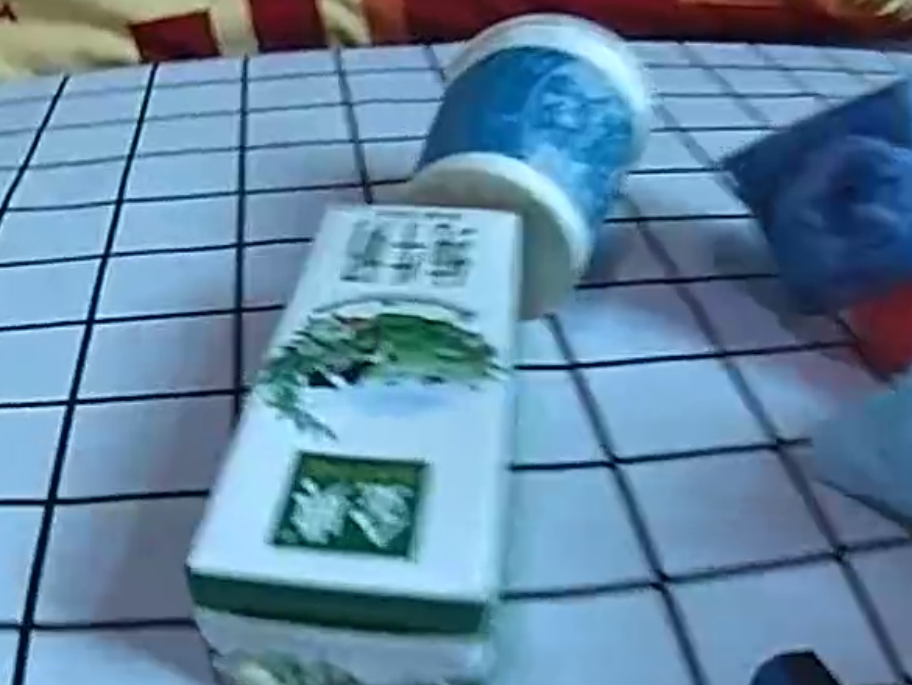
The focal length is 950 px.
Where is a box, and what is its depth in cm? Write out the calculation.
Location: (351, 529)
Edge pixels: (231, 444), (508, 462)
Span in the image = √((508 − 231)² + (462 − 444)²) = 278 px
True span ≈ 5.2 cm
Distance from the camera = focal length × true span ÷ span in the image = 950 × 5.2 ÷ 278 = 17.8 cm
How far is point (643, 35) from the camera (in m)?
0.48
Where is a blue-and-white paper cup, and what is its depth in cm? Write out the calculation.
Location: (541, 120)
Edge pixels: (438, 114), (614, 196)
Span in the image = √((614 − 438)² + (196 − 114)²) = 194 px
True span ≈ 5.5 cm
Distance from the camera = focal length × true span ÷ span in the image = 950 × 5.5 ÷ 194 = 26.9 cm
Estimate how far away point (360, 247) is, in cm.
23.3
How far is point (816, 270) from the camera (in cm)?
23.4
